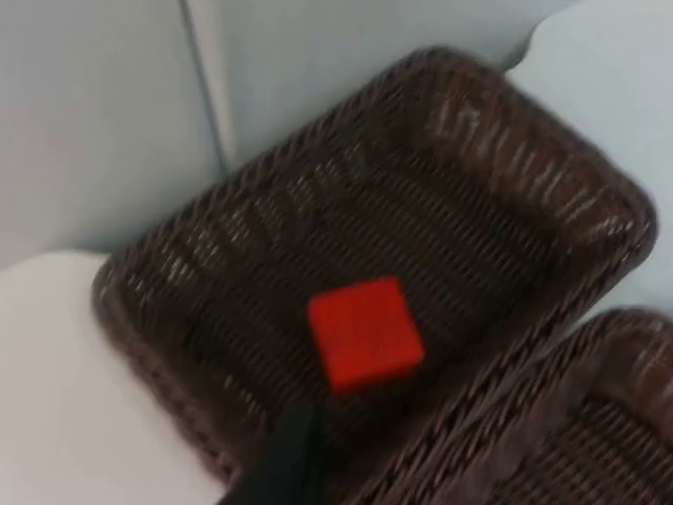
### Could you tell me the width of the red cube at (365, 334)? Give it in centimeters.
5.2 cm

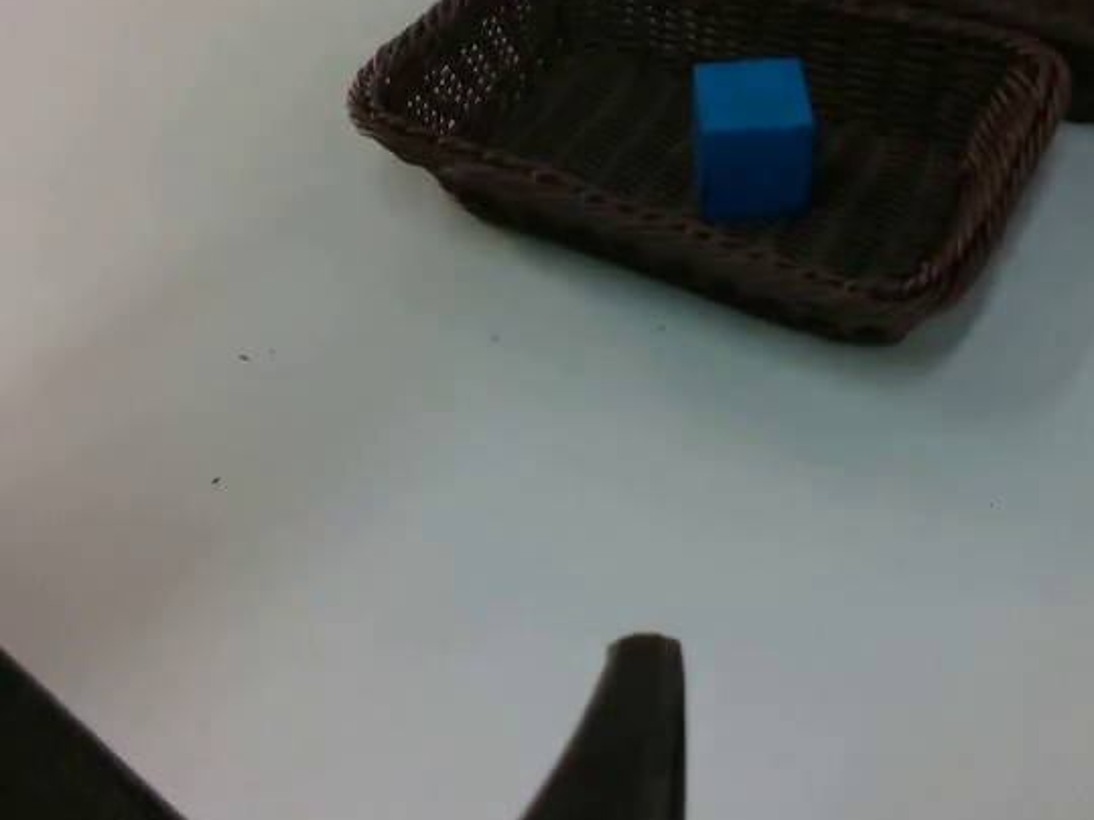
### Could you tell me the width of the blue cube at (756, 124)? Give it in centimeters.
5.2 cm

